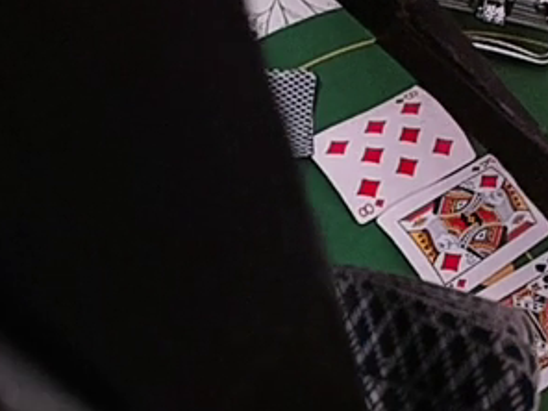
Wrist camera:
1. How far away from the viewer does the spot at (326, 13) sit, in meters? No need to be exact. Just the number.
0.41
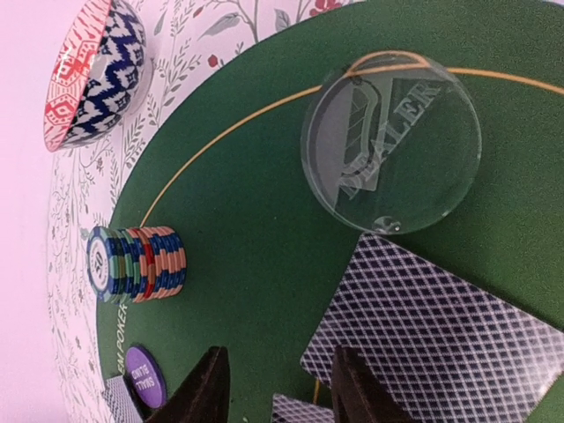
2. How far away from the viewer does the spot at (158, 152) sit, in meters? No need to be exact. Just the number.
0.17
